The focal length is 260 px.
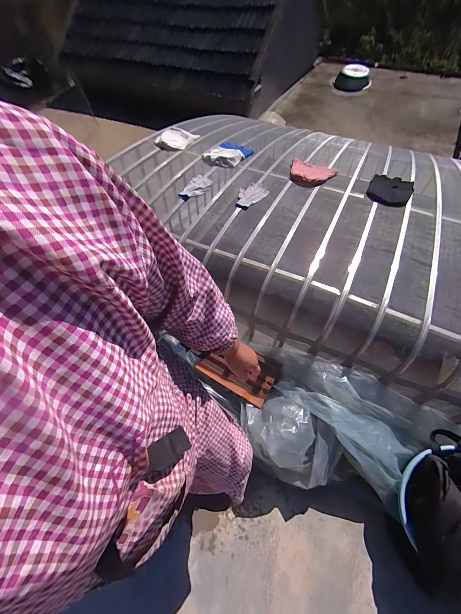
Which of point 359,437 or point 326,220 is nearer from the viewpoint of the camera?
point 359,437

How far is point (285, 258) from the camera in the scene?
1134 millimetres

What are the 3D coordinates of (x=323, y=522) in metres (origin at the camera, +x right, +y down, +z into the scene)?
(0.362, 0.840, 1.001)

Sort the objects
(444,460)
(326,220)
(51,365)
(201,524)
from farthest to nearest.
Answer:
(326,220)
(201,524)
(444,460)
(51,365)

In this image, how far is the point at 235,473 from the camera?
62.6 centimetres

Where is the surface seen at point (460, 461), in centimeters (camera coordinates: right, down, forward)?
(76.9, 51.6, 85.8)

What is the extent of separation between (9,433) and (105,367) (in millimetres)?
60

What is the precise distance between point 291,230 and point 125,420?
1156mm

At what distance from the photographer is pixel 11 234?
124 millimetres

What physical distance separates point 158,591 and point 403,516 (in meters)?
0.91

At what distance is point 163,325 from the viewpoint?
0.41 m

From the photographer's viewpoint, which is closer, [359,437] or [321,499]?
[359,437]

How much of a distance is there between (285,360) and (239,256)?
0.52m

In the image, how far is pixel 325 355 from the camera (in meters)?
1.11

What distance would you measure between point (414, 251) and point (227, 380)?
1.02 m

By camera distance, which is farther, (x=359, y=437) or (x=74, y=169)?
(x=359, y=437)

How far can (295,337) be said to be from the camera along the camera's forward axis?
1117 millimetres

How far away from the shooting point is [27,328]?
0.478 ft

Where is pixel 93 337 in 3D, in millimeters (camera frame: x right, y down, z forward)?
(-93, 21, 175)

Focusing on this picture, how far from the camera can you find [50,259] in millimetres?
138

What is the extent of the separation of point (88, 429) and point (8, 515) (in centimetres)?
5.5

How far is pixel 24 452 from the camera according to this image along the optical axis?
139 mm

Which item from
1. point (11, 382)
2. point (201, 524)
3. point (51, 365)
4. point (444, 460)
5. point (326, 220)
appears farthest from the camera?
point (326, 220)
